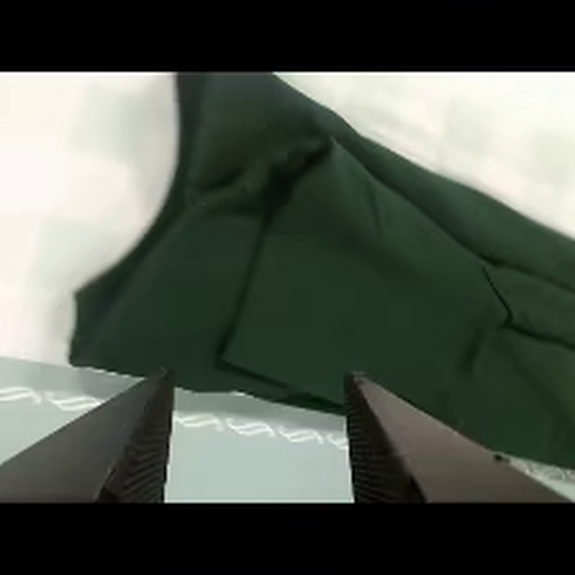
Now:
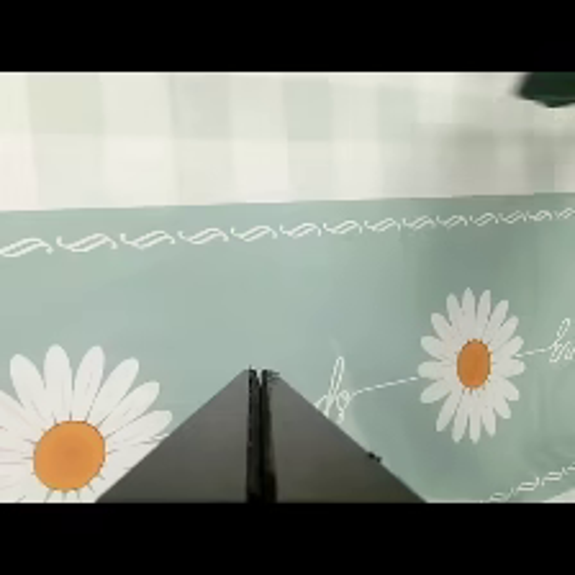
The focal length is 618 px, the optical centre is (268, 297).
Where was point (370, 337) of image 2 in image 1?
out of view
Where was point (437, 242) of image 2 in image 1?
out of view
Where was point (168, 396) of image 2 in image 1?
out of view
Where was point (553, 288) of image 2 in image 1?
out of view
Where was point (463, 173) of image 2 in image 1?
out of view
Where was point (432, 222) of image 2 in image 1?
out of view
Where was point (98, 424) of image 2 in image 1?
out of view
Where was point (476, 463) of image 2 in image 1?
out of view
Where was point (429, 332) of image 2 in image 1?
out of view
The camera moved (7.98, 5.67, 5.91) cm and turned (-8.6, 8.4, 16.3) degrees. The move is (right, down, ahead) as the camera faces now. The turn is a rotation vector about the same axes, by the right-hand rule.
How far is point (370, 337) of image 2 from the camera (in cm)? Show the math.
Same point in image 1: out of view, so can't triangulate
Estimated depth ≈ 43.5 cm
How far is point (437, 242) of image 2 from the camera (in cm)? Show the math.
Same point in image 1: out of view, so can't triangulate
Estimated depth ≈ 46.5 cm
